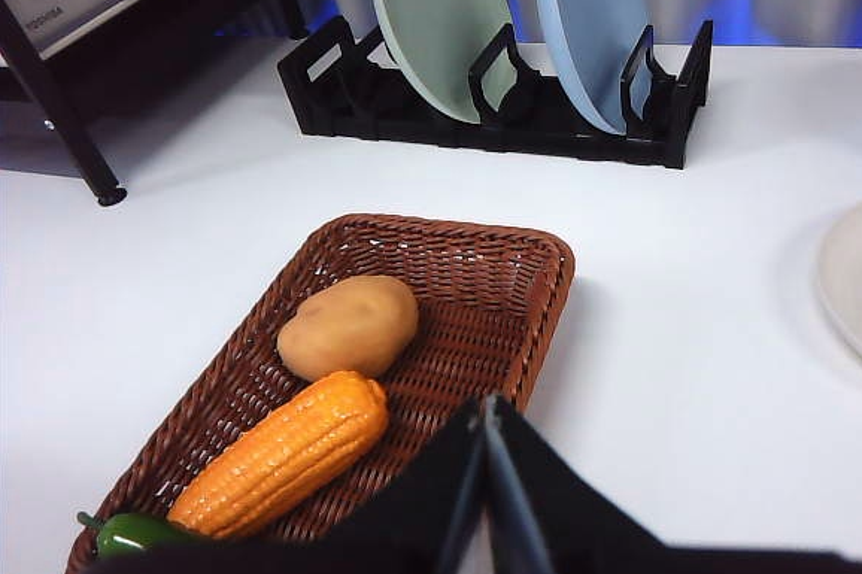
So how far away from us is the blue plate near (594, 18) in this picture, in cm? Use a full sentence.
The z-distance from the camera to the blue plate near (594, 18) is 59.4 centimeters.
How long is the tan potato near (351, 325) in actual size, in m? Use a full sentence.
In real life, the tan potato near (351, 325) is about 0.086 meters long.
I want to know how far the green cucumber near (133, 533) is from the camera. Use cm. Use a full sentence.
The camera is separated from the green cucumber near (133, 533) by 32.5 centimeters.
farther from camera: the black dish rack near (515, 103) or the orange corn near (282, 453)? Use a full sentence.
Comparing how far the black dish rack near (515, 103) and the orange corn near (282, 453) are from the camera, the farther is the black dish rack.
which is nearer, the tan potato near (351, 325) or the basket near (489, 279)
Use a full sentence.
In the comparison between the tan potato near (351, 325) and the basket near (489, 279), the closer to the camera is the tan potato.
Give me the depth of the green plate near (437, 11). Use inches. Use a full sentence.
The range from the camera to the green plate near (437, 11) is 25.4 inches.
